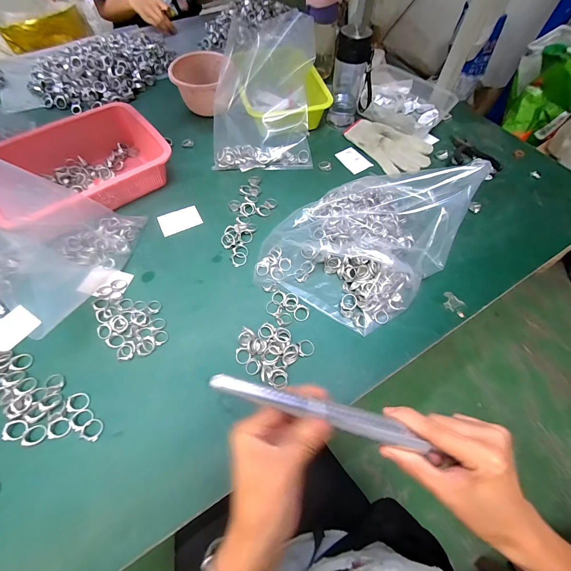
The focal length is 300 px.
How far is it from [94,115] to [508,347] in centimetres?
157.0

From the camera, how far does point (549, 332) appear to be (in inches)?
50.34

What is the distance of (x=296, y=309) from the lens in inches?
18.65

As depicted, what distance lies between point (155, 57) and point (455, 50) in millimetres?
770

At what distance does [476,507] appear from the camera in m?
0.220

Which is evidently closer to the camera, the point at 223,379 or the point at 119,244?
the point at 223,379

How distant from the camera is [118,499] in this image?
14.15 inches

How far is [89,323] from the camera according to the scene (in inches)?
18.10

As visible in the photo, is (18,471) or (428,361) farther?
(428,361)

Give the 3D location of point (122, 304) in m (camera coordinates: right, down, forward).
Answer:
(-0.263, 0.030, 0.479)

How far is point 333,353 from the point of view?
1.469 feet

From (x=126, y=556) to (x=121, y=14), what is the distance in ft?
4.524

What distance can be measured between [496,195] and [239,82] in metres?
0.569

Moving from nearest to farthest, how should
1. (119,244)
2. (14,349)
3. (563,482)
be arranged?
(14,349)
(119,244)
(563,482)

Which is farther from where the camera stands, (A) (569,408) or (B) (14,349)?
(A) (569,408)

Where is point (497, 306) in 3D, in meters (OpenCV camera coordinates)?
(0.906, 0.090, 1.269)

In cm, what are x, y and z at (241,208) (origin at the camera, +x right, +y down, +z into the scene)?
(-8.6, -15.0, 57.8)

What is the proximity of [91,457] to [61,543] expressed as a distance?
8.7 cm

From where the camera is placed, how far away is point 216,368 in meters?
0.437

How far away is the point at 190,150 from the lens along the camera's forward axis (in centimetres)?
67.5

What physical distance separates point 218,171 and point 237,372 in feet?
1.444

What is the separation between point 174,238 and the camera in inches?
21.85

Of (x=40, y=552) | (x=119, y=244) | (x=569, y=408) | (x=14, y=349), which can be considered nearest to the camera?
(x=40, y=552)
